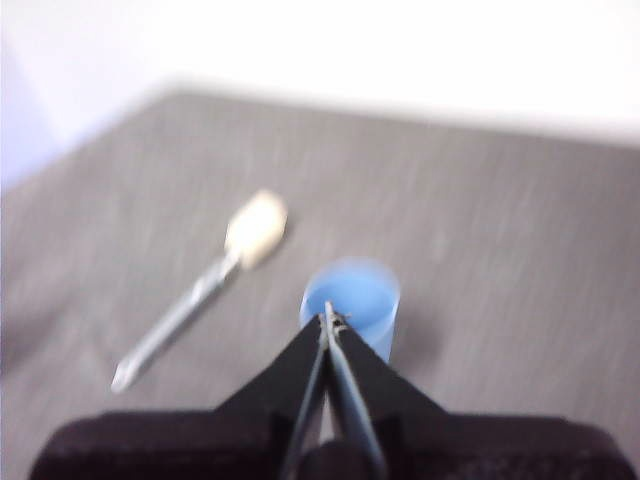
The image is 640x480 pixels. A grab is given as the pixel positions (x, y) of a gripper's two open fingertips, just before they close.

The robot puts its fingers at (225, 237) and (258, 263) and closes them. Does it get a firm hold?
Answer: Yes

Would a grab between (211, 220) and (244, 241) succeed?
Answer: No

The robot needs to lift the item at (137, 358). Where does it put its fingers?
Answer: [[222, 242], [268, 258]]

